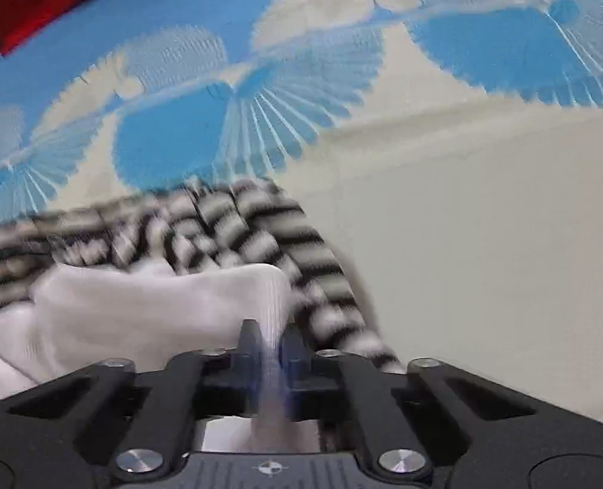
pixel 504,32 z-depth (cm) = 34
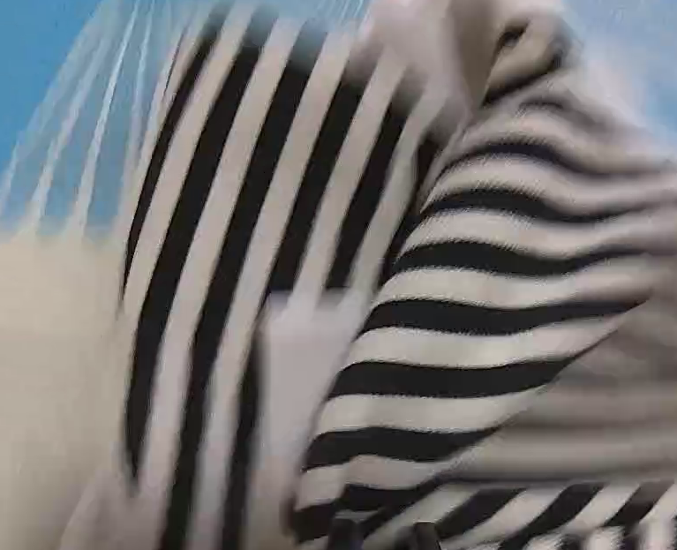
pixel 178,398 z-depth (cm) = 17
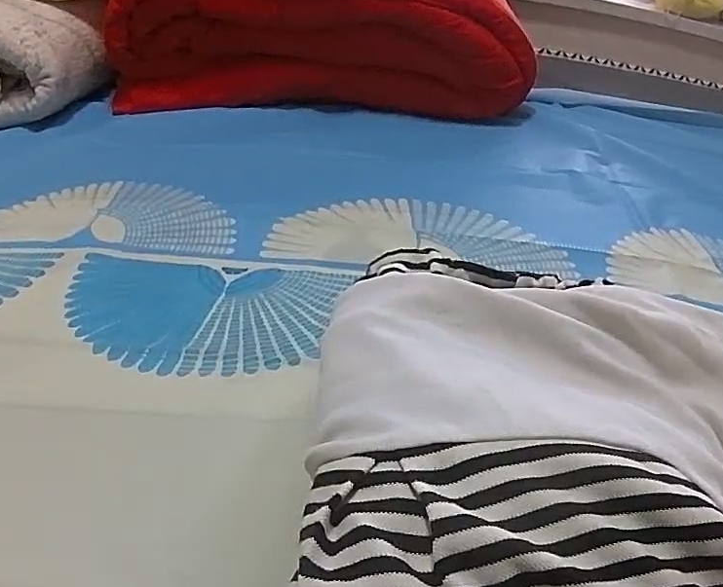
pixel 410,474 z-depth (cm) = 31
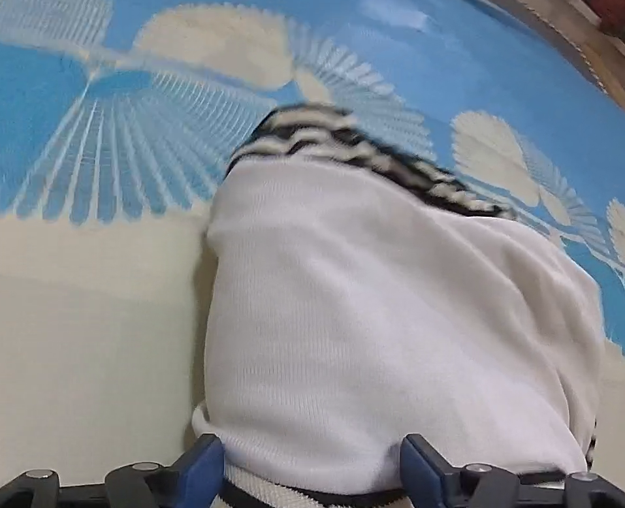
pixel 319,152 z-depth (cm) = 22
